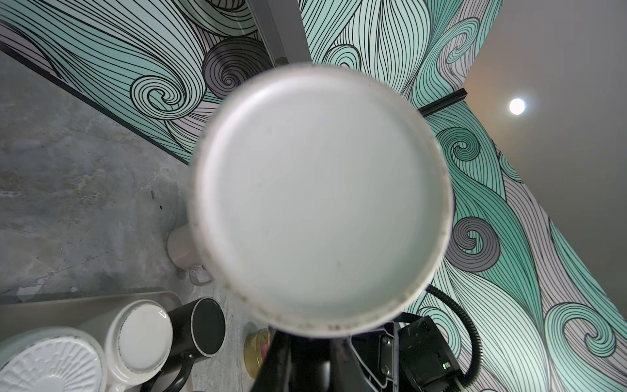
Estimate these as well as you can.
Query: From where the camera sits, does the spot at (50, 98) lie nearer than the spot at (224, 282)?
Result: no
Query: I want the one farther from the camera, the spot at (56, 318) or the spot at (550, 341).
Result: spot at (550, 341)
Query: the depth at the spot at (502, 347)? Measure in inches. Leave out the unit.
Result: 24.7
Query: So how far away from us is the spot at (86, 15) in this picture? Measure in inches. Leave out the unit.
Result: 13.2
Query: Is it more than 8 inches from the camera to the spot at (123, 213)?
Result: yes
